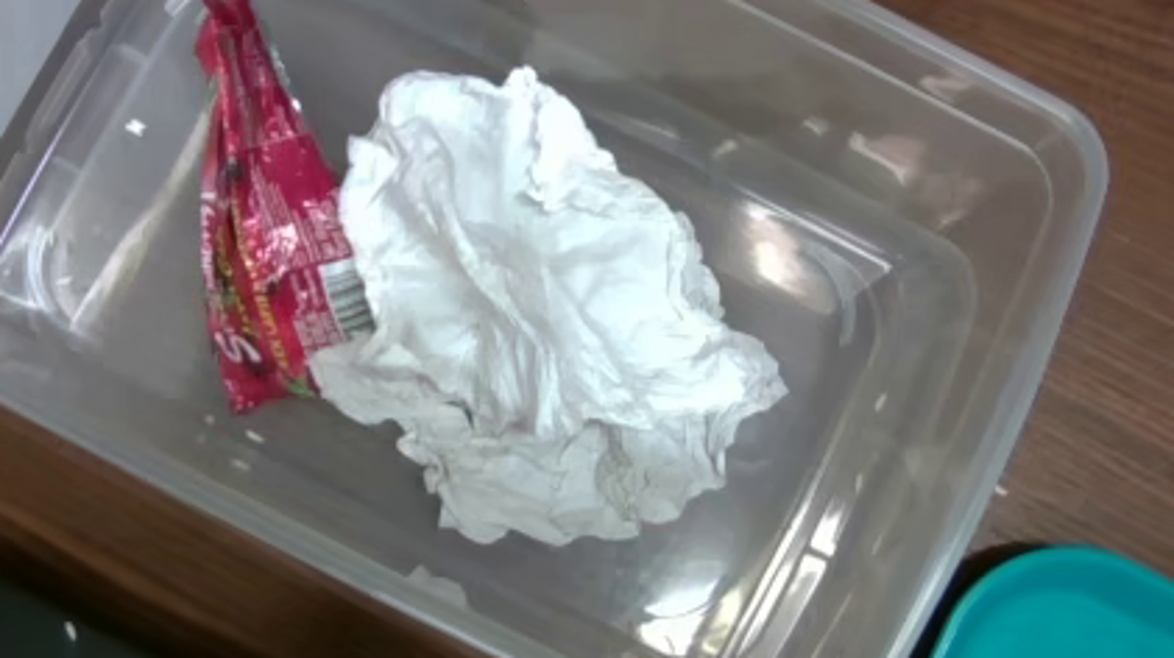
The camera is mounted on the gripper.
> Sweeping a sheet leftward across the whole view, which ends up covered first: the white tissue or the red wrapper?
the white tissue
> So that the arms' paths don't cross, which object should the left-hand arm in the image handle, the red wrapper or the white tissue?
the red wrapper
